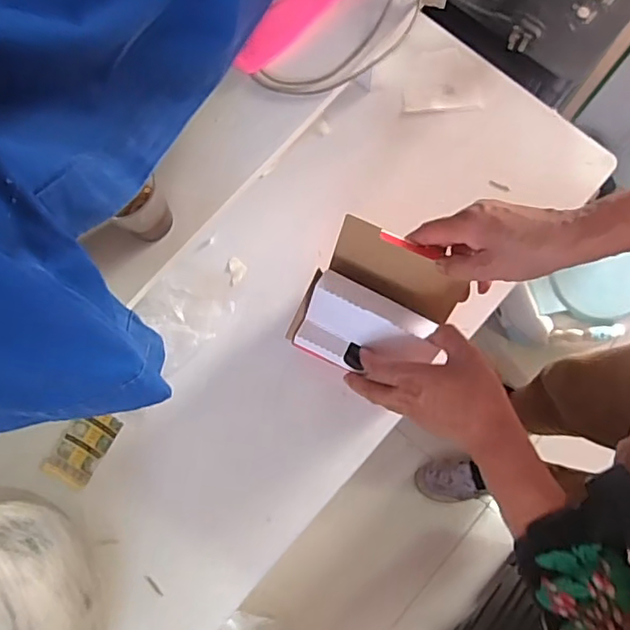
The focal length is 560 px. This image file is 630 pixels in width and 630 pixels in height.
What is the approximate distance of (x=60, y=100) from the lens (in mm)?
405

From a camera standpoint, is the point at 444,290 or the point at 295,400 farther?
the point at 295,400

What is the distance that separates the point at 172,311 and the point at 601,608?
1.541ft

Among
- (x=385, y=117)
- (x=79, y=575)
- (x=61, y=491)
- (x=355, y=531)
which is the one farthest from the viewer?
(x=355, y=531)

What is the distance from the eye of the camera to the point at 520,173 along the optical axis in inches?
25.59

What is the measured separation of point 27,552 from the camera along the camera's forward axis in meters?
0.491

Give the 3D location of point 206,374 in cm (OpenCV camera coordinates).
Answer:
(-12.1, 6.6, 62.2)

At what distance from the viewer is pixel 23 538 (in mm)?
503

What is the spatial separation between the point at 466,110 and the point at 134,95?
0.389 meters

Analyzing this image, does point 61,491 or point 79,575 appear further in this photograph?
point 61,491

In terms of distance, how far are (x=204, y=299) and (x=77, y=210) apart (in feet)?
0.799

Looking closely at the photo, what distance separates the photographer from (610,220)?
404 mm

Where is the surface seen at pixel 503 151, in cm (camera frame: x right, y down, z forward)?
(22.1, -19.2, 65.5)

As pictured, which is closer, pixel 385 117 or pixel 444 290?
pixel 444 290

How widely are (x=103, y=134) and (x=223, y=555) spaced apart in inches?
16.68

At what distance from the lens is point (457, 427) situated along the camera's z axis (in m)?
0.434

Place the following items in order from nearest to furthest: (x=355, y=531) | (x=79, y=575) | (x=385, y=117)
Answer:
(x=79, y=575)
(x=385, y=117)
(x=355, y=531)

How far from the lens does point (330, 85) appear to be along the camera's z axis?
0.549 meters

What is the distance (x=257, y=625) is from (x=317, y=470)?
2.404 ft

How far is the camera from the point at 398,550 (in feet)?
4.156

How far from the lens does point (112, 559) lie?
576 millimetres

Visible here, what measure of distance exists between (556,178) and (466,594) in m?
1.002

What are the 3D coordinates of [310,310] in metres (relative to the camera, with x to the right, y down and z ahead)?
(-0.004, -0.004, 0.555)
